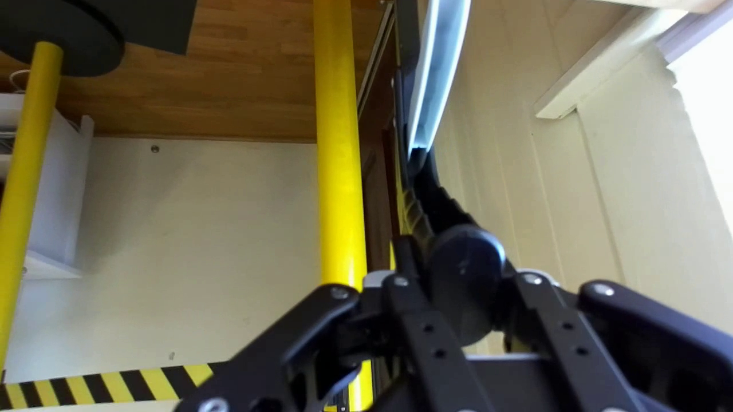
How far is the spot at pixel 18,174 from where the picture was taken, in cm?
105.9 centimeters
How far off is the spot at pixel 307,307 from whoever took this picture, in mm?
113 millimeters
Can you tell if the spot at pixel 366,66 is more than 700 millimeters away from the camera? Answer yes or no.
Yes
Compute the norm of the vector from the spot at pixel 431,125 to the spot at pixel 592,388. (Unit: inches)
4.2 inches
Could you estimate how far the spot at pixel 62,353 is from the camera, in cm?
147.8 centimeters
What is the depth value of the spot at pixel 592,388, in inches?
3.0 inches
